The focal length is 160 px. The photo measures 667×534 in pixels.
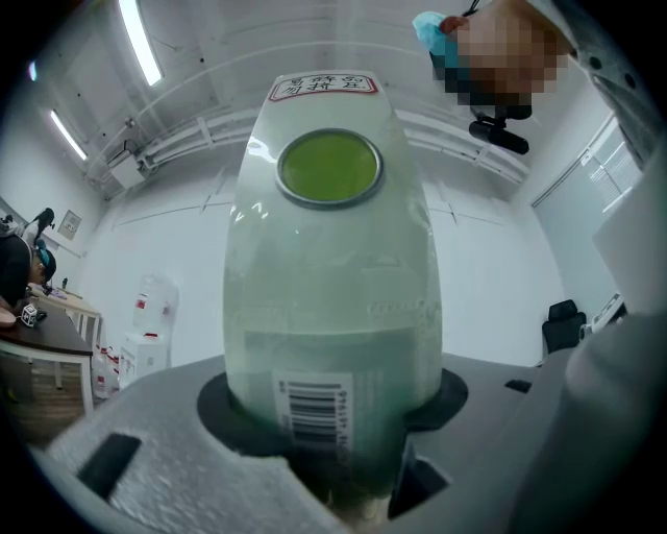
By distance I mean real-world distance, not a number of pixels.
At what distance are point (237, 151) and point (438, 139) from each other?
2.463 metres

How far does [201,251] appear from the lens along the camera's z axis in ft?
3.608

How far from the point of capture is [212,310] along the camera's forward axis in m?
0.929

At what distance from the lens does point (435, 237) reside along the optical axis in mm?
1184

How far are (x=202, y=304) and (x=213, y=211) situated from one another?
902 mm

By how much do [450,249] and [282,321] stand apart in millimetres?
1489

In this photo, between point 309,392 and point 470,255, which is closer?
point 309,392

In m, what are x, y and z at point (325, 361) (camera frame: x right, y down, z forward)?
(-0.003, 0.034, 0.051)

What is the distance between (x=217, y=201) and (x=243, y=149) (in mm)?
1043

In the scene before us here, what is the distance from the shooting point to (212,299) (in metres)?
0.956

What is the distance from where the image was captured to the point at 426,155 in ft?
4.408

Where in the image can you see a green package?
(334, 262)

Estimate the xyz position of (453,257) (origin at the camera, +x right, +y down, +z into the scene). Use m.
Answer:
(0.999, -0.073, 1.116)

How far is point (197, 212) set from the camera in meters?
1.270

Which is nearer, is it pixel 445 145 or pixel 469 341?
pixel 469 341

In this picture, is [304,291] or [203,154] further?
[203,154]

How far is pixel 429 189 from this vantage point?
56.61 inches

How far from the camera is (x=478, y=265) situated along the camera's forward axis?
1.092 meters
